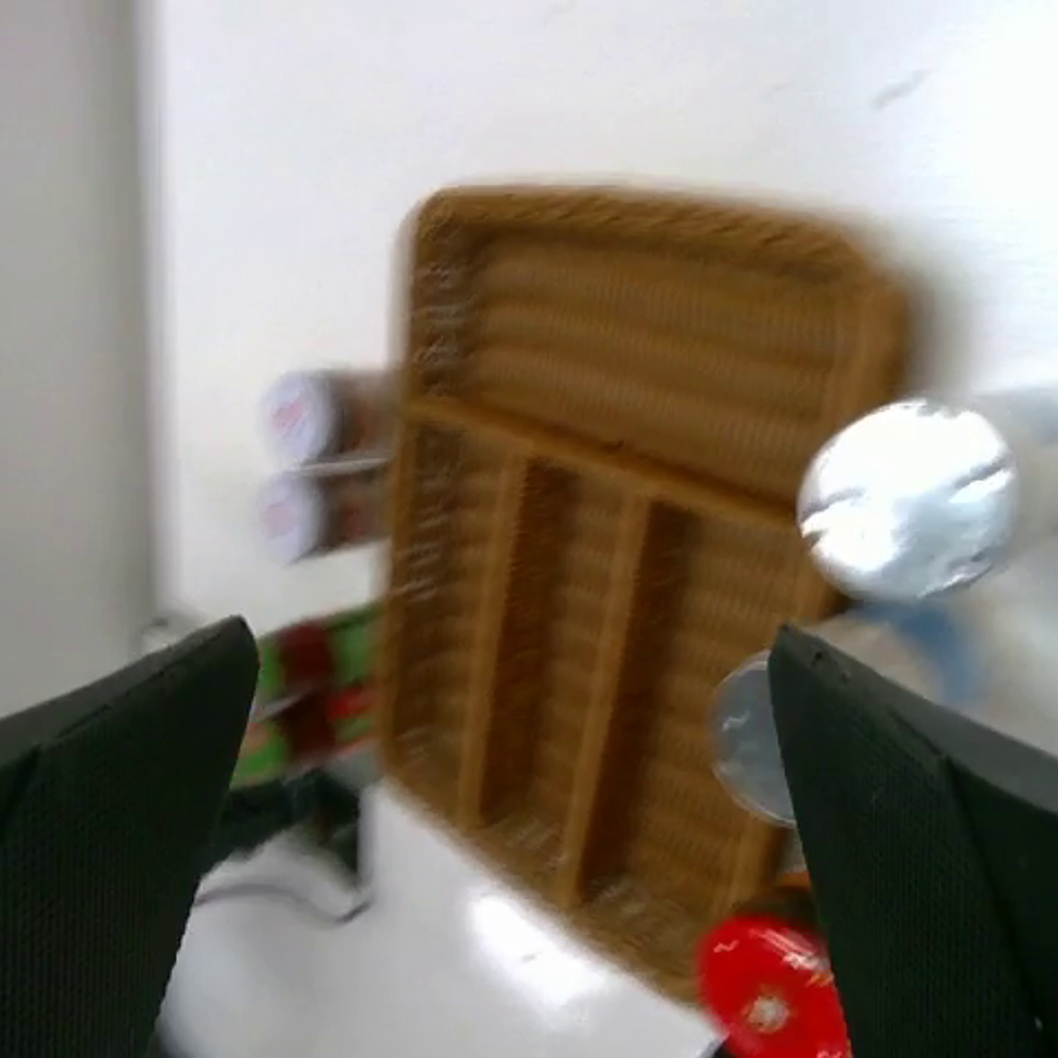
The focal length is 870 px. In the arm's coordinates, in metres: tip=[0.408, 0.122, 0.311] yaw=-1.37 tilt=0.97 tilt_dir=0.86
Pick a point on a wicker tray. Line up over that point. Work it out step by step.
Wicker tray: at (631, 364)
Spot straight below the gripper: (859, 535)
Offset right in the picture ≈ -0.189 m
Offset up in the picture ≈ 0.056 m
Picture right, in the arm's axes = (cos(yaw), sin(yaw)) = (cos(-1.37), sin(-1.37)) = (0.199, -0.980)
Picture up, in the arm's axes = (-sin(yaw), cos(yaw)) = (0.980, 0.199)
Move = offset right × picture right + offset up × picture up = -0.189 × (0.199, -0.980) + 0.056 × (0.980, 0.199) = (0.017, 0.196) m
New position = tip + move = (0.408, 0.122) + (0.017, 0.196) = (0.425, 0.318) m
Length of the move = √(0.017² + 0.196²) = 0.197 m
Lined up already (within 0.02 m)? 0.197 ≥ 0.02, so no
